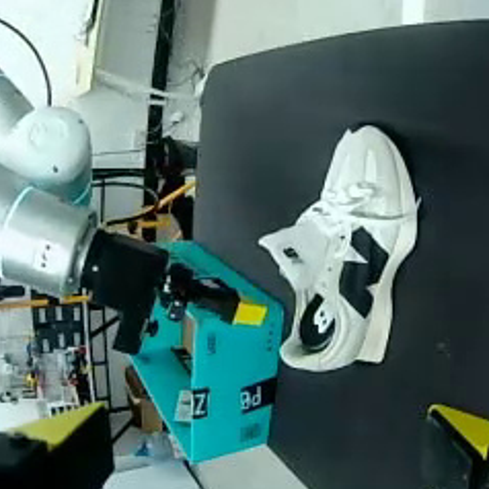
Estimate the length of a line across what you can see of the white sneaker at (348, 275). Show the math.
Real size ≈ 23.1 cm
Edges: (328, 174), (365, 361)
Size in the image = √((365 − 328)² + (361 − 174)²) = 191 px
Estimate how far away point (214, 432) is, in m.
0.689
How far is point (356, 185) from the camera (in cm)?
45.6
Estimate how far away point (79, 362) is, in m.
3.106
